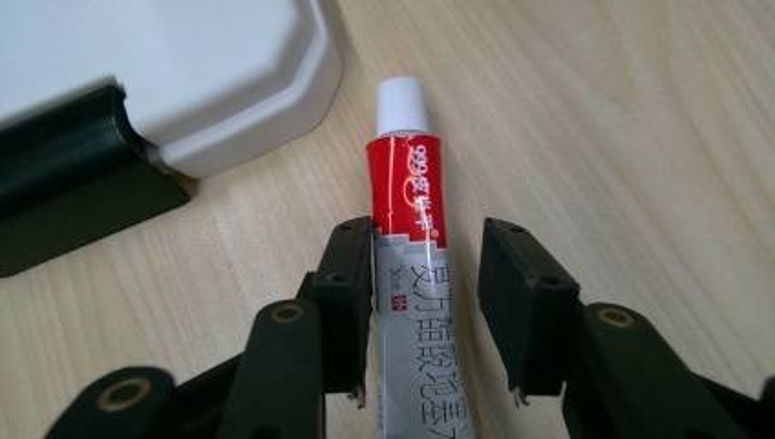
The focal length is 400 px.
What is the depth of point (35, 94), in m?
0.103
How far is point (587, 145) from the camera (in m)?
0.121
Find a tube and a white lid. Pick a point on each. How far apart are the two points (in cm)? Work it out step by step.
Tube: pixel (423, 406), depth ≈ 9.6 cm
White lid: pixel (403, 116), depth ≈ 10.9 cm
Difference across the image ≈ 7.4 cm
Depth difference = 10.9 - 9.6 = 1.3 cm
Distance = √(difference across the image² + depth difference²) = √(7.4² + 1.3²) = 7.5 cm
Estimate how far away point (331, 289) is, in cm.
6.7
